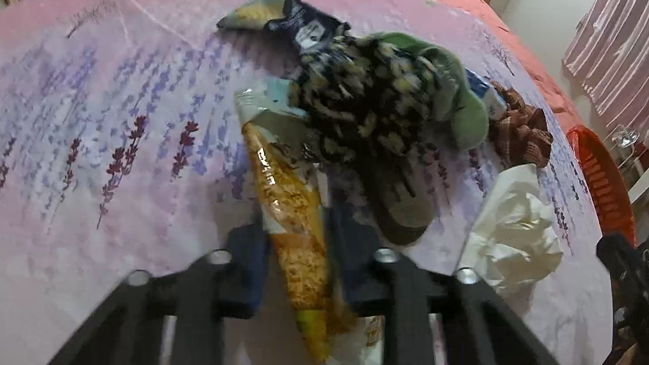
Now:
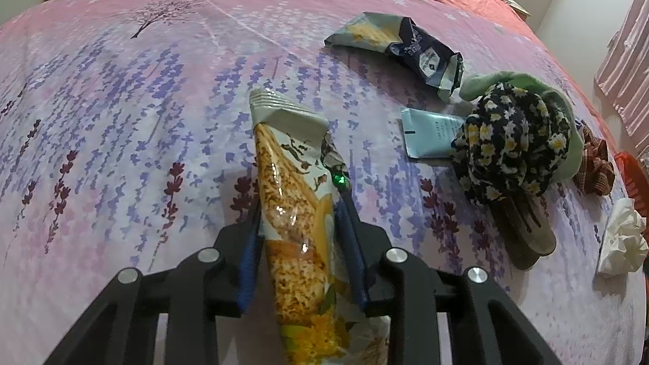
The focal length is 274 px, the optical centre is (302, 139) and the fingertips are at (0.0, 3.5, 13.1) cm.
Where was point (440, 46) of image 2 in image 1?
[326, 17]
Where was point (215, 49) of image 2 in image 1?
[124, 42]
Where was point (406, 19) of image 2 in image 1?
out of view
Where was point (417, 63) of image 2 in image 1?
[292, 36]
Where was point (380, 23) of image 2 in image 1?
[269, 2]
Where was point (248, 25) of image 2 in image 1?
[156, 18]
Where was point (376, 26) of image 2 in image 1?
[265, 5]
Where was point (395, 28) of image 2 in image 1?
[280, 5]
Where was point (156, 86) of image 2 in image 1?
[74, 79]
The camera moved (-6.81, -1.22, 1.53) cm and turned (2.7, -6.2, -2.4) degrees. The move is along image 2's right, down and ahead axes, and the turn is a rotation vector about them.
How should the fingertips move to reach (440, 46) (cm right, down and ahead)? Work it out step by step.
In image 1: (326, 17)
Lens distortion: too large to triangulate
Estimated depth ~ 19.4 cm
Right of the camera ~ 11.3 cm
Down from the camera ~ -7.7 cm
From the fingertips = (right, down, depth) - fingertips = (11.3, -7.7, 19.4) - (0.0, 3.5, 13.1) = (11.3, -11.2, 6.3) cm
Would closing now pinch that exact spot? no
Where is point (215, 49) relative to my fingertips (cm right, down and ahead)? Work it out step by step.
In image 1: (124, 42)
Lens distortion: too large to triangulate
Estimated depth ~ 21.1 cm
Right of the camera ~ -7.3 cm
Down from the camera ~ -7.5 cm
From the fingertips = (right, down, depth) - fingertips = (-7.3, -7.5, 21.1) - (0.0, 3.5, 13.1) = (-7.3, -11.0, 8.0) cm
Would closing now pinch that exact spot? no
